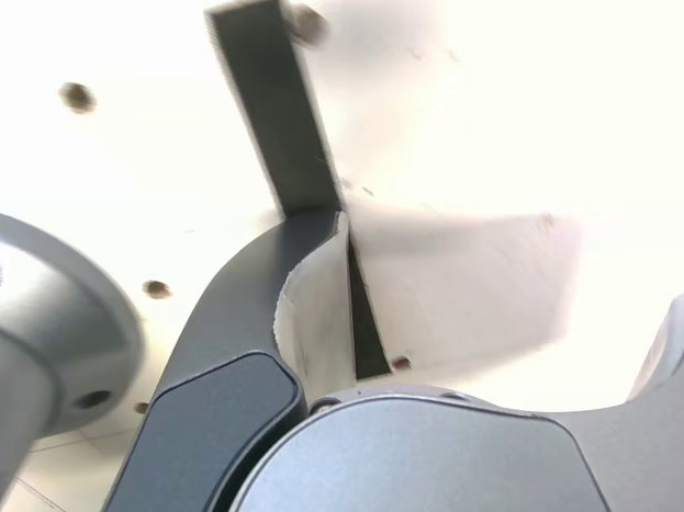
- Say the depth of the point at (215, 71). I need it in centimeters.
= 11.4
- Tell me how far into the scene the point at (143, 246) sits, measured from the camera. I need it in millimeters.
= 143
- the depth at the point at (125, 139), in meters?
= 0.122
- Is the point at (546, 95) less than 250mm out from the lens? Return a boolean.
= true
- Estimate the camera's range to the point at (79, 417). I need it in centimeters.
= 16.4
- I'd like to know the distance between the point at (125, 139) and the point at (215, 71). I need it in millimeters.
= 34
